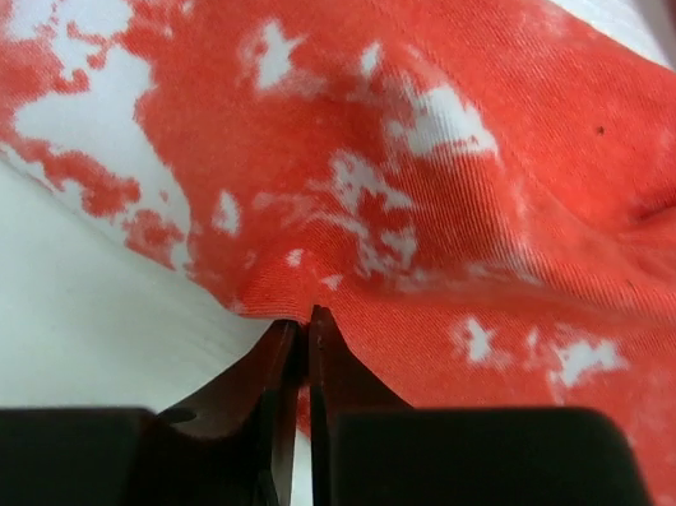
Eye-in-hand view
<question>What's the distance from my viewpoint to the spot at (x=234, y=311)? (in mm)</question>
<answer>The depth is 161 mm.</answer>
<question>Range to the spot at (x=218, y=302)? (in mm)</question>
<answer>I'd say 164 mm.</answer>
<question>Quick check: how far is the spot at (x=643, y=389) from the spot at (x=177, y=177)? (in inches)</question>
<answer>Around 6.4 in.</answer>
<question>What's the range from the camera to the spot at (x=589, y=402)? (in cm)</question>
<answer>Estimated at 16.2 cm.</answer>
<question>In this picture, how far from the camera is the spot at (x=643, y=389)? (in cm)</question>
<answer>It's 16.2 cm away.</answer>
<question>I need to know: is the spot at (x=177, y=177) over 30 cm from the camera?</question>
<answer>no</answer>
